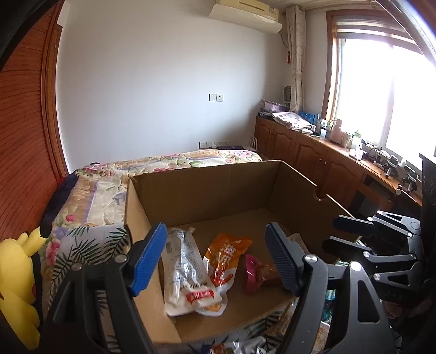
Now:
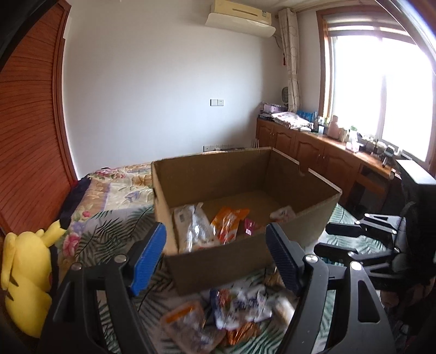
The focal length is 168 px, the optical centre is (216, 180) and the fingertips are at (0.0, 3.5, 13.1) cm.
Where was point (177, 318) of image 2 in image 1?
out of view
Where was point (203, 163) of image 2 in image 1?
[198, 178]
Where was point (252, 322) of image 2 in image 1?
out of view
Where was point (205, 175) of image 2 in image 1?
[199, 192]
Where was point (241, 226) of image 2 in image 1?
[241, 263]
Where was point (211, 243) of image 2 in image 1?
[203, 287]
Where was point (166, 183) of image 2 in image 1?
[150, 202]
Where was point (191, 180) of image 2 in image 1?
[181, 198]
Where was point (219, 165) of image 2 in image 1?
[218, 181]
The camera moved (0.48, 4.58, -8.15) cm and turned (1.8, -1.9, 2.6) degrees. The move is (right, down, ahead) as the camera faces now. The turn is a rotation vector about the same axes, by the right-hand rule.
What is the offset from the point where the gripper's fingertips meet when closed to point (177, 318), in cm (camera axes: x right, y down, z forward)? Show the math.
Match in image 1: out of view, so can't triangulate
Estimated depth ~ 16.3 cm
Right of the camera ~ -5.2 cm
Down from the camera ~ 18.4 cm
Offset = (right, down, depth) - fingertips = (-5.2, 18.4, 16.3) - (0.0, 3.5, 13.1) = (-5.2, 14.9, 3.2) cm
Between the fingers? no
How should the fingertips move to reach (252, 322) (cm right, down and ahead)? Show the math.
Match in image 1: out of view, so can't triangulate
Estimated depth ~ 16.2 cm
Right of the camera ~ 4.8 cm
Down from the camera ~ 19.1 cm
Offset = (right, down, depth) - fingertips = (4.8, 19.1, 16.2) - (0.0, 3.5, 13.1) = (4.8, 15.6, 3.1) cm
Between the fingers? no
